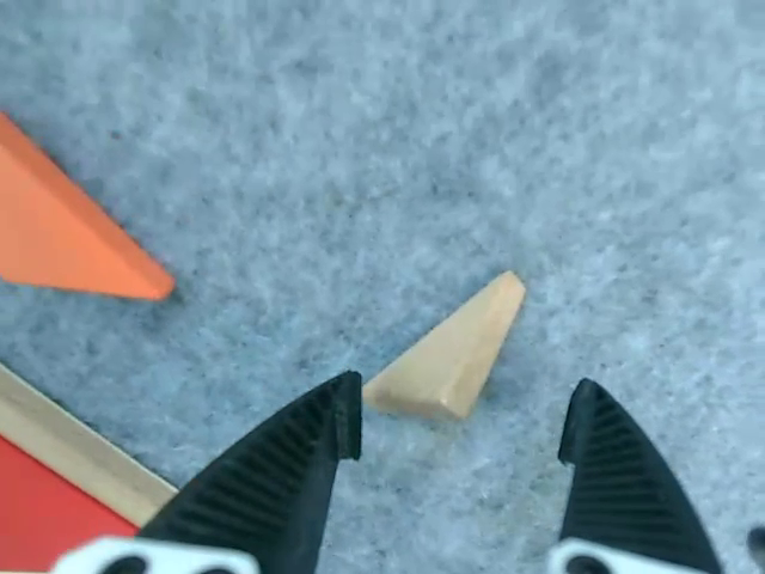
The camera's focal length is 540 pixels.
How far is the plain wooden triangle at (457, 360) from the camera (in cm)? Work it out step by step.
Physical span ≈ 1.7 cm
Opposite edges: (433, 329), (481, 389)
Span in pixels = √((481 − 433)² + (389 − 329)²) = 77 px
Depth = focal length × physical span ÷ span in pixels = 540 × 1.7 ÷ 77 = 11.9 cm
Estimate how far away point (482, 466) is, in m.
0.143
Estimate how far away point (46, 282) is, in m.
0.116
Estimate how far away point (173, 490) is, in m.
0.149
